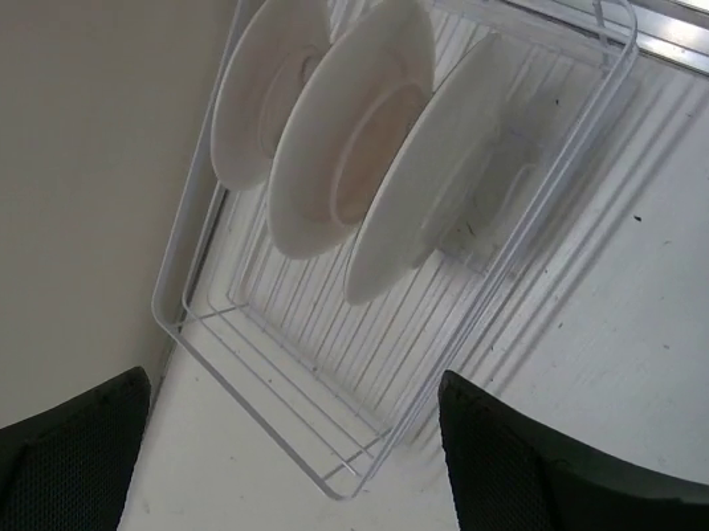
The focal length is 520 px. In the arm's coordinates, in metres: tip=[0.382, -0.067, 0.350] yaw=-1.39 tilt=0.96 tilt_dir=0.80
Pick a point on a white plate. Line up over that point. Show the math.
White plate: at (365, 96)
Spot straight below the gripper: (584, 295)
Offset right in the picture ≈ -0.102 m
Offset up in the picture ≈ 0.132 m
Picture right, in the arm's axes = (cos(yaw), sin(yaw)) = (cos(-1.39), sin(-1.39)) = (0.180, -0.984)
Picture up, in the arm's axes = (-sin(yaw), cos(yaw)) = (0.984, 0.180)
Move = offset right × picture right + offset up × picture up = -0.102 × (0.180, -0.984) + 0.132 × (0.984, 0.180) = (0.112, 0.124) m
Goal = tip + move = (0.382, -0.067) + (0.112, 0.124) = (0.494, 0.057) m
Distance to move = √(0.112² + 0.124²) = 0.167 m
Lined up to begin with (within 0.02 m)? 0.167 ≥ 0.02, so no
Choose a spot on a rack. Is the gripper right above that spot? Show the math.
Rack: at (335, 378)
Spot straight below the gripper: (584, 295)
Offset right in the picture ≈ -0.245 m
Offset up in the picture ≈ -0.109 m
Picture right, in the arm's axes = (cos(yaw), sin(yaw)) = (cos(-1.39), sin(-1.39)) = (0.180, -0.984)
Picture up, in the arm's axes = (-sin(yaw), cos(yaw)) = (0.984, 0.180)
Move = offset right × picture right + offset up × picture up = -0.245 × (0.180, -0.984) + (-0.109) × (0.984, 0.180) = (-0.151, 0.221) m
Goal = tip + move = (0.382, -0.067) + (-0.151, 0.221) = (0.231, 0.154) m
Distance to move = √((-0.151)² + 0.221²) = 0.268 m
Lined up (within 0.02 m)? 0.268 ≥ 0.02, so no
